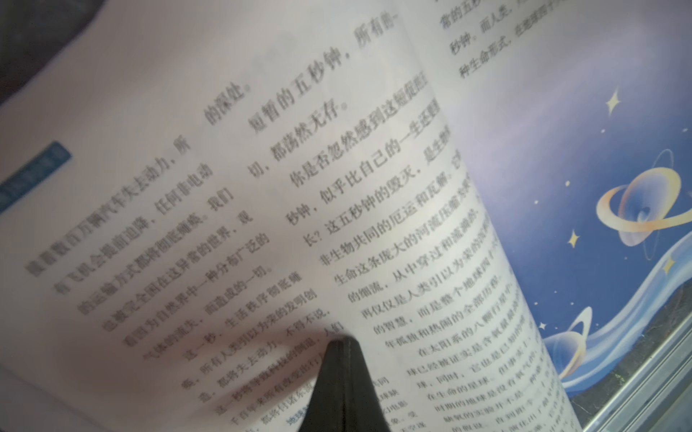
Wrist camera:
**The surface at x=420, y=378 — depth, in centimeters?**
10.2 centimeters

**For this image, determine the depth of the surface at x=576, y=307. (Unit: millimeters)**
134 millimeters

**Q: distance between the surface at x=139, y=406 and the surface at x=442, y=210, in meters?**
0.130 meters

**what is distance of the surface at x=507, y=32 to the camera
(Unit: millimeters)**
88 millimeters

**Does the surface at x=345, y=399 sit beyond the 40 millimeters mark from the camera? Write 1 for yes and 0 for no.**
1

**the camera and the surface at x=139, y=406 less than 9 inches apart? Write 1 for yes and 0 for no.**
1

